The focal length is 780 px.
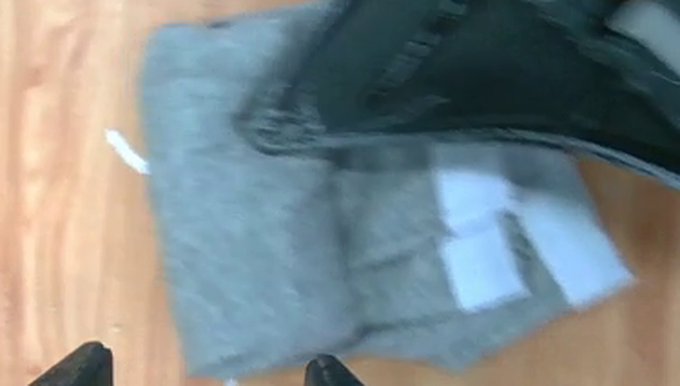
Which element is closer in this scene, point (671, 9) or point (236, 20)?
point (671, 9)

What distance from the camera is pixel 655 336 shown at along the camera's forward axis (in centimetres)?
25.3

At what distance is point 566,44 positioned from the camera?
0.183 m

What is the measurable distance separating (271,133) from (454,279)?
66 mm

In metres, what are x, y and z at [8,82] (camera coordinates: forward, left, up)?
(0.233, 0.103, 0.034)

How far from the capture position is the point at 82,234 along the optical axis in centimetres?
23.6

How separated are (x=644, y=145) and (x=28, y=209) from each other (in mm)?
173

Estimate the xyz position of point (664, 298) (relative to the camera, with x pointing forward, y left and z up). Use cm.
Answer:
(25.3, -9.9, -3.3)

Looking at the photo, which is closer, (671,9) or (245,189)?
(671,9)

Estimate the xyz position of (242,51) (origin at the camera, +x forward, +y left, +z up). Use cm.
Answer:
(22.5, 2.9, 4.0)

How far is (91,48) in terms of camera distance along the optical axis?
0.236 metres

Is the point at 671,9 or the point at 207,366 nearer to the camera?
the point at 671,9

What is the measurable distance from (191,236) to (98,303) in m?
0.044

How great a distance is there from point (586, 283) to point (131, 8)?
155 millimetres

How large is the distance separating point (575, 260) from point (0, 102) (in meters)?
0.176

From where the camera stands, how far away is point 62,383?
0.118 meters

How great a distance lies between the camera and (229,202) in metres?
0.220

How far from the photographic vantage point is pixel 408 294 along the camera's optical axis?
22.8 centimetres

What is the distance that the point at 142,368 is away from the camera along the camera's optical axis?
0.781 feet

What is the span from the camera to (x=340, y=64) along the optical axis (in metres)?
0.204
